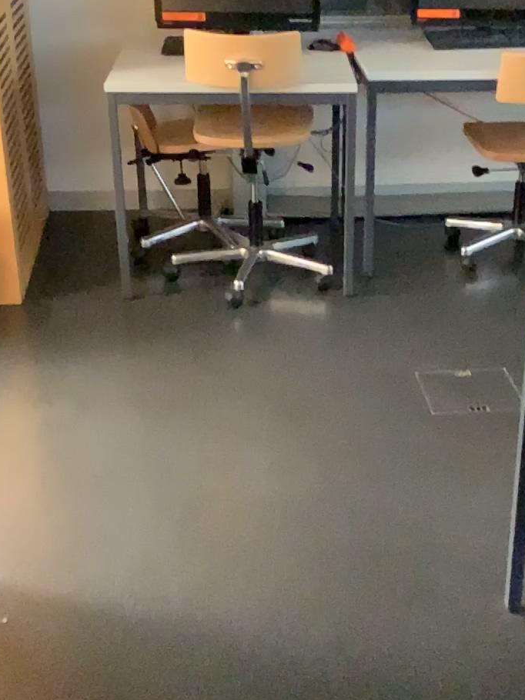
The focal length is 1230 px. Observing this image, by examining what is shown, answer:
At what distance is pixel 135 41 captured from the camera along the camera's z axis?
197 inches

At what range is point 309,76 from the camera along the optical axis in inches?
159

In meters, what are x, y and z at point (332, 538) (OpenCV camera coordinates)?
(0.16, 0.44, 2.83)

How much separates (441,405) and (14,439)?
118 centimetres

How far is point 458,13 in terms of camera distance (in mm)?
4544

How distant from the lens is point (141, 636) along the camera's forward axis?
250cm

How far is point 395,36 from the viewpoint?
4.47 m

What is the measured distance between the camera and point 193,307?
13.7 feet

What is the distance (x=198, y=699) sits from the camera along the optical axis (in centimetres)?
232

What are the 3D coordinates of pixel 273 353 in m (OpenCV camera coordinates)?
(0.04, 0.01, 3.81)

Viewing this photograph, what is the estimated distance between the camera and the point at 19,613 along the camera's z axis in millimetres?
2584

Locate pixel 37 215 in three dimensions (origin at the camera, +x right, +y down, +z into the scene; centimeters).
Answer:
(-81, -49, 453)

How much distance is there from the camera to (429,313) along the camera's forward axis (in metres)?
4.12
